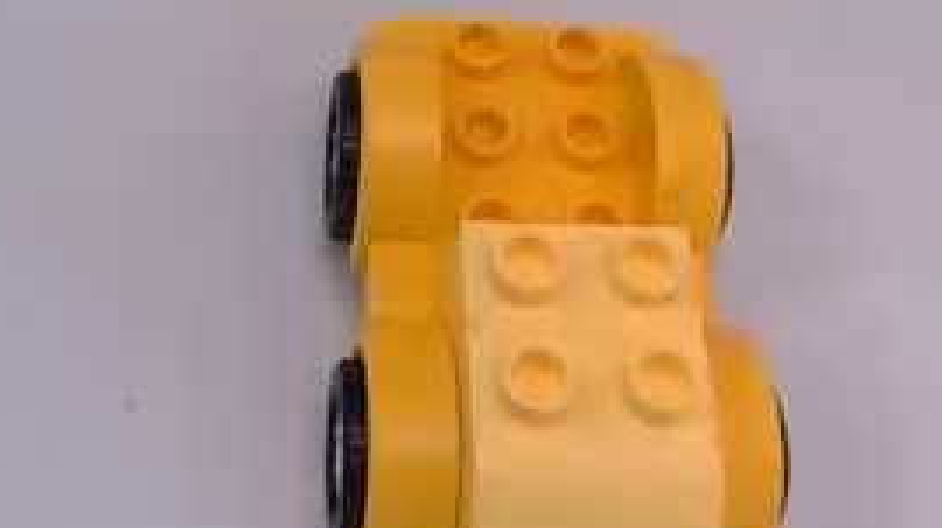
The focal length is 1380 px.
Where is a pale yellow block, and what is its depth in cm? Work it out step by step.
Pixel: (590, 431)
Opposite edges: (467, 427), (716, 432)
Span in the image = sqrt((716 - 467)^2 + (432 - 427)^2) = 249 px
Physical span ≈ 3.1 cm
Distance from the camera = focal length * physical span / span in the image = 1380 * 3.1 / 249 = 17.2 cm
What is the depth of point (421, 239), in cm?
19.8
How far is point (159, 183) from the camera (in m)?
0.22
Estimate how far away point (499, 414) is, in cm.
16.7
